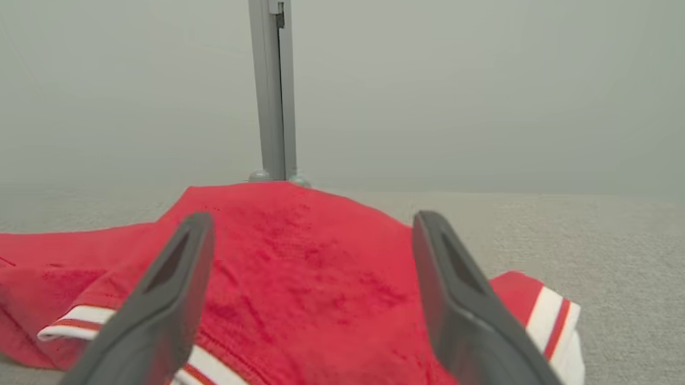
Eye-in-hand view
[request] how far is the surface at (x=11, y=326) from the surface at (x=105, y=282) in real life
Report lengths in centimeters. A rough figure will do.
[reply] 6cm
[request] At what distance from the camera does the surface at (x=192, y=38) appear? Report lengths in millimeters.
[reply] 689mm
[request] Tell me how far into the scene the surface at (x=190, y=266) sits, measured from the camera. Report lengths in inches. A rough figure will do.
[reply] 3in
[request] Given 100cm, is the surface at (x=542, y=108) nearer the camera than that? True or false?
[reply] true
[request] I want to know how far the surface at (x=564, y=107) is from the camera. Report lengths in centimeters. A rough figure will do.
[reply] 67cm
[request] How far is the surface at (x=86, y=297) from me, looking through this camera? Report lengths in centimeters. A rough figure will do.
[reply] 21cm
